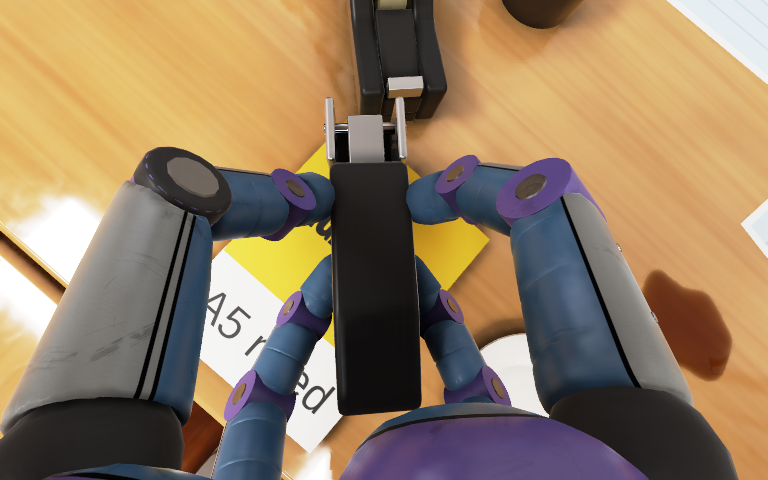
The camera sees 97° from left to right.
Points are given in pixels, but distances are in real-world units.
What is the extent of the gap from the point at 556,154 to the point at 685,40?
170 millimetres

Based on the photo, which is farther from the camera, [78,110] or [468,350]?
[78,110]

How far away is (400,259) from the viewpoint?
0.472 feet

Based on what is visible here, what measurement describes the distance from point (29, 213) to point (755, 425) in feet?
1.99

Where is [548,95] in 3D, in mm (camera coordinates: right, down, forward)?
(143, -125, 294)

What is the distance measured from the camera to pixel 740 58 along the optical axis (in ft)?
1.03

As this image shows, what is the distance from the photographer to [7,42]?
0.26 metres

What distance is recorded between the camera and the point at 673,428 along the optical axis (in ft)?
0.15

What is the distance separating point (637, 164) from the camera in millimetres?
297

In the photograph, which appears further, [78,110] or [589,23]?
[589,23]

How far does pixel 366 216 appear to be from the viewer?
14.7 centimetres

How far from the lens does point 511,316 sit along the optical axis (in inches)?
10.90

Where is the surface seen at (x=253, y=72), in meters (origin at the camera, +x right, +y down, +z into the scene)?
(-0.105, -0.134, 0.272)

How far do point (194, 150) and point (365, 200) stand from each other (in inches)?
7.39

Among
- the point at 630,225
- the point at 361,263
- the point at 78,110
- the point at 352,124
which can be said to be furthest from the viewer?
the point at 630,225

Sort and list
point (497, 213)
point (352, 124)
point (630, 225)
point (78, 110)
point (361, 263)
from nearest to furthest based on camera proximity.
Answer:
point (497, 213) → point (361, 263) → point (352, 124) → point (78, 110) → point (630, 225)

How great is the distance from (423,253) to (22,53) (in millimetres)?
340

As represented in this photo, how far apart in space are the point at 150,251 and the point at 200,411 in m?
1.13

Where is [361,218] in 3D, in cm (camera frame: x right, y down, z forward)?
(-1.0, -0.9, 14.7)

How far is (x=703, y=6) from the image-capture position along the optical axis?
0.32 m

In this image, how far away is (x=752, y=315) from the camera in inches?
11.69

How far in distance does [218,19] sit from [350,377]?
0.965ft

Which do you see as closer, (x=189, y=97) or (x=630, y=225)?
(x=189, y=97)
